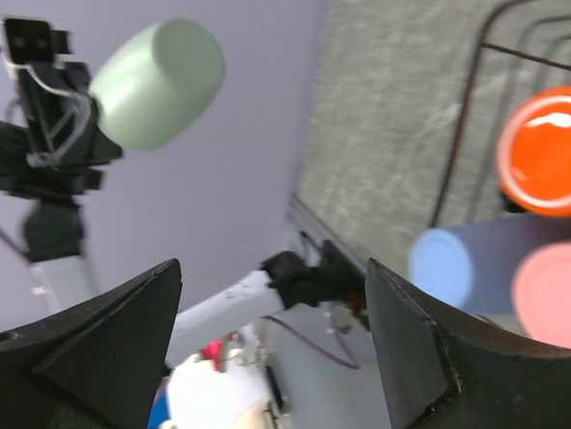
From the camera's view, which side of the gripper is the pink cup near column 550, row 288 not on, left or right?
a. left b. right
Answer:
a.
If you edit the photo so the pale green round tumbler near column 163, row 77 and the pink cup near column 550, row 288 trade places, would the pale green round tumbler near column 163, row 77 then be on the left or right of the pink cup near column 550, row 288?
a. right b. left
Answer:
a.
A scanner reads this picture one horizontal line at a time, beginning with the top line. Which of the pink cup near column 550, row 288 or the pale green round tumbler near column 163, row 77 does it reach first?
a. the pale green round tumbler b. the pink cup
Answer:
a.
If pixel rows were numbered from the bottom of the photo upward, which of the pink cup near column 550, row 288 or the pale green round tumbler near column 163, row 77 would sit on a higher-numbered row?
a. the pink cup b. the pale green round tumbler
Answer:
b.
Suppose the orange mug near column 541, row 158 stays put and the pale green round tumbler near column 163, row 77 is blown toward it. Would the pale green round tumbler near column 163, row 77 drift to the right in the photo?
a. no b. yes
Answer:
b.
